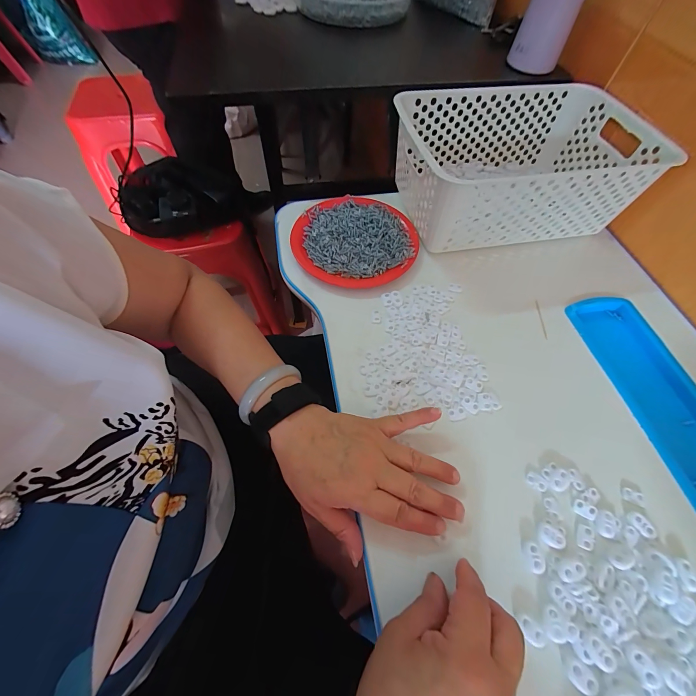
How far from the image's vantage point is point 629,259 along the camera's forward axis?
424mm

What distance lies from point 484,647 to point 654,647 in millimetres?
154

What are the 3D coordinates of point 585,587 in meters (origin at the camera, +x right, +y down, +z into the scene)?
(0.181, 0.183, 0.236)

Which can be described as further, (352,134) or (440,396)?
(352,134)

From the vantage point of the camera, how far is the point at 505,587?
0.791 ft

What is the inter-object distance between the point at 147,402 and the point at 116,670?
0.212 metres

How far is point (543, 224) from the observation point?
40.2cm

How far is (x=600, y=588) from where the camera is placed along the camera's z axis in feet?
0.781

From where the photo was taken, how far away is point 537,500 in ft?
0.895

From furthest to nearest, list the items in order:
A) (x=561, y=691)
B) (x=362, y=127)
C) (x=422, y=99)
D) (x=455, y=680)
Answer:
(x=362, y=127) → (x=422, y=99) → (x=561, y=691) → (x=455, y=680)

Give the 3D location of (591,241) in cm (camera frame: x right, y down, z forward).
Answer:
(34.9, -15.3, 44.3)

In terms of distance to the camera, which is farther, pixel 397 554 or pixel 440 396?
pixel 440 396

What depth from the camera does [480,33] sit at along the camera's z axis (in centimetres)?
56.9

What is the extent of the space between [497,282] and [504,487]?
24.7cm

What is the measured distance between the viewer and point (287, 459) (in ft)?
0.832

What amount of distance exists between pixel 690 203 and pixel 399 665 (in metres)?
0.532

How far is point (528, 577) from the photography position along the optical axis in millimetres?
244

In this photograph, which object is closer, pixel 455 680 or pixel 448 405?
pixel 455 680

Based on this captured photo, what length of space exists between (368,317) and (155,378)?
0.740 ft

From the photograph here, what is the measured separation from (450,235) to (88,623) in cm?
47.3

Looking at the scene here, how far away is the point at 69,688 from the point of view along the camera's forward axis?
0.570ft

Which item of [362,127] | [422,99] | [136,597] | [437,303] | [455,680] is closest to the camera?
[455,680]

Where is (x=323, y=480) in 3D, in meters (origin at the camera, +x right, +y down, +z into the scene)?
(-0.019, 0.104, 0.242)
